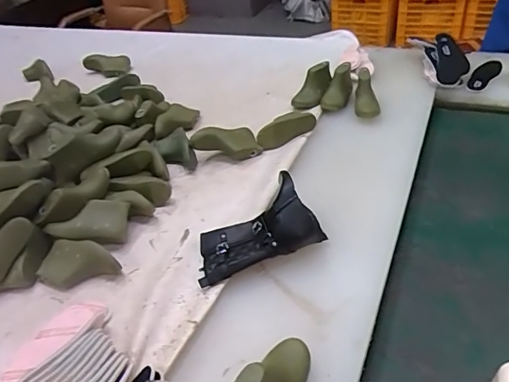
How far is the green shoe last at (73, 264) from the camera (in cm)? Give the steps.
Opposite edges: (36, 275), (111, 254)
Actual size: about 13.0 cm
Size in pixels = sqrt((111 - 36)^2 + (275 - 254)^2) = 78 px
Focal length: about 450 px
Distance from the camera = focal length * actual size / size in pixels = 450 * 13.0 / 78 = 75.0 cm
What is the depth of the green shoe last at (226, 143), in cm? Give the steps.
Opposite edges: (189, 145), (261, 146)
Actual size: about 15.4 cm
Size in pixels = sqrt((261 - 189)^2 + (146 - 145)^2) = 72 px
Distance from the camera = focal length * actual size / size in pixels = 450 * 15.4 / 72 = 96.2 cm
